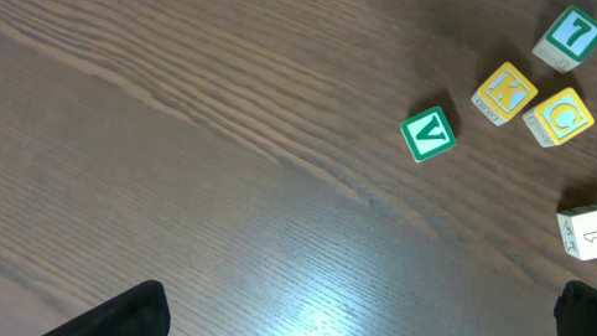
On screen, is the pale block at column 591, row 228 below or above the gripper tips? The pale block at column 591, row 228 appears above the gripper tips in the picture.
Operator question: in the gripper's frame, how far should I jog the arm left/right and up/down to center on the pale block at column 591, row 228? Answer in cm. Move the gripper 15.5 centimetres to the right and 8.3 centimetres down.
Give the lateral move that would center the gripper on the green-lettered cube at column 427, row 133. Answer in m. About 0.049 metres to the right.
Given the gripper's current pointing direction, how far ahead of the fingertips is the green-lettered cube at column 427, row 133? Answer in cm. Estimated 19.0 centimetres.
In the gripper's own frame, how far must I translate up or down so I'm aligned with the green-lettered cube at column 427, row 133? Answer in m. You'd move 0.032 metres down.
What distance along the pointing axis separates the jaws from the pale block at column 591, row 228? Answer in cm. Still 14.9 centimetres.
